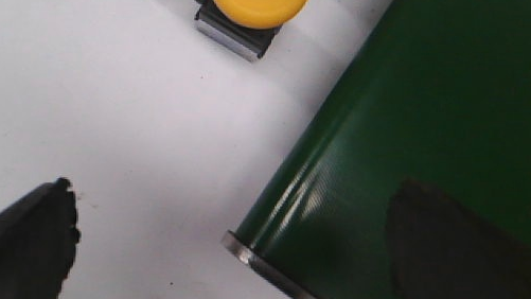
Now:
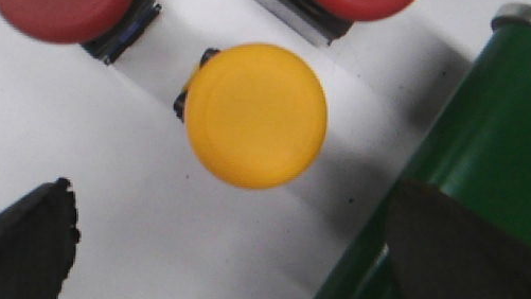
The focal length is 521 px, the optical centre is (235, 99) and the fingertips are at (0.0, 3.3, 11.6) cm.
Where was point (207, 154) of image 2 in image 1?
out of view
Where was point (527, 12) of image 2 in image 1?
out of view
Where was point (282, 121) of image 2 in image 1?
out of view
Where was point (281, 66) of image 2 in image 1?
out of view
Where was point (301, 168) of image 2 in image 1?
[291, 10]
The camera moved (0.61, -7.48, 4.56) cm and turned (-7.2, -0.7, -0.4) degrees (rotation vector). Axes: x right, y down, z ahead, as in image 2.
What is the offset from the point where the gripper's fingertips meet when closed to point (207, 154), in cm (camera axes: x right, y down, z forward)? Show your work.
Same point in image 1: out of view, so can't triangulate
Depth by eye: about 13.9 cm
Right of the camera = (x - centre x) * depth / focal length = (207 - 235) * 13.9 / 521 = -0.7 cm
Down from the camera = (y - centre y) * depth / focal length = (154 - 99) * 13.9 / 521 = 1.5 cm
From the fingertips = (right, down, depth) - fingertips = (-0.7, 1.5, 13.9) - (0.0, 3.3, 11.6) = (-0.7, -1.8, 2.3) cm
Between the fingers? no
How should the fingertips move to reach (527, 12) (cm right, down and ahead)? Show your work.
Same point in image 1: out of view, so can't triangulate
Depth by eye: about 15.7 cm
Right of the camera = (x - centre x) * depth / focal length = (527 - 235) * 15.7 / 521 = 8.8 cm
Down from the camera = (y - centre y) * depth / focal length = (12 - 99) * 15.7 / 521 = -2.6 cm
From the fingertips = (right, down, depth) - fingertips = (8.8, -2.6, 15.7) - (0.0, 3.3, 11.6) = (8.8, -5.9, 4.1) cm
Between the fingers? no
